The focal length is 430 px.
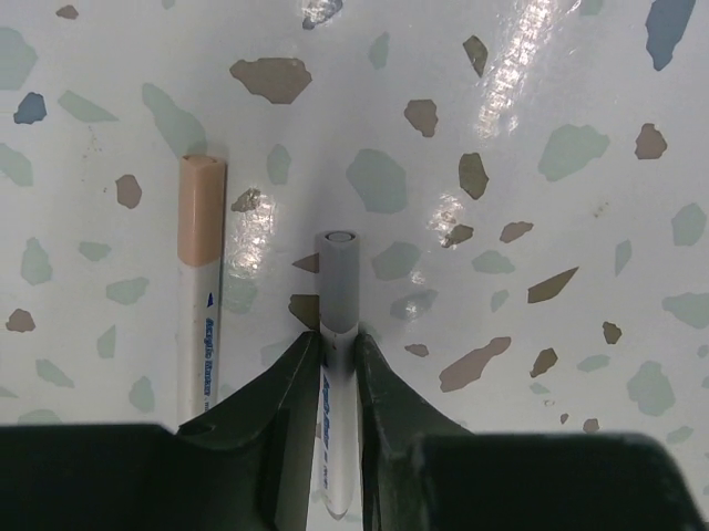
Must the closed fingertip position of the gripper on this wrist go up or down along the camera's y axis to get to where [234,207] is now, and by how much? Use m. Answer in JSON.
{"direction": "up", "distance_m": 0.043}

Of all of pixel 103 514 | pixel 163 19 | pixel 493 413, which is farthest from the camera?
pixel 493 413

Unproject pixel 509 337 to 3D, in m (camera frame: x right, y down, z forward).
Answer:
(0.052, 0.024, 0.152)

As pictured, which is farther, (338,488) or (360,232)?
(338,488)

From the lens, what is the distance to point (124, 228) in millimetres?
133

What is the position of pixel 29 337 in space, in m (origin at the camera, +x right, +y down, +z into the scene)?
(-0.117, 0.024, 0.150)

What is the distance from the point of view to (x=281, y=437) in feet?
0.223

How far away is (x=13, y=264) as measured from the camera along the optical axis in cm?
13.8

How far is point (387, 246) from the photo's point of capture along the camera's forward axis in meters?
0.137

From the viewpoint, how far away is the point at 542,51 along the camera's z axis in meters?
0.113

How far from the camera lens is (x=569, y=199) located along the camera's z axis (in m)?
0.130

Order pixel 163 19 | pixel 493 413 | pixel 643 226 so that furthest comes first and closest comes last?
pixel 493 413
pixel 643 226
pixel 163 19

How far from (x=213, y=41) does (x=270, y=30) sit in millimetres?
15

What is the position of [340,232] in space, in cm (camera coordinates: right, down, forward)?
(-0.7, -1.1, 13.4)

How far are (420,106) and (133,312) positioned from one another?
0.115 m

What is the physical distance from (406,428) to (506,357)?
0.096m

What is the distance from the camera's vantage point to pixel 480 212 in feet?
0.433

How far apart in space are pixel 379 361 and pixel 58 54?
116 mm

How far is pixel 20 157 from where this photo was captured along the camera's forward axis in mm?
124

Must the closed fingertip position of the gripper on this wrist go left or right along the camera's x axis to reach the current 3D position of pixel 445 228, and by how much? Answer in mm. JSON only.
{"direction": "right", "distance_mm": 34}

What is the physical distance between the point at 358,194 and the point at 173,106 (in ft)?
0.186

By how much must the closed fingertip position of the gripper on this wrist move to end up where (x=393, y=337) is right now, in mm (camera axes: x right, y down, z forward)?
(19, 0, 3)

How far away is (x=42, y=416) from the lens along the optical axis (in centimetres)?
16.6

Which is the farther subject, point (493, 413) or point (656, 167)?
point (493, 413)

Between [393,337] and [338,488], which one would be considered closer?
[393,337]

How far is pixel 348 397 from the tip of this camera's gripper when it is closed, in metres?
0.022

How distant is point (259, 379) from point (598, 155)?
0.369 ft
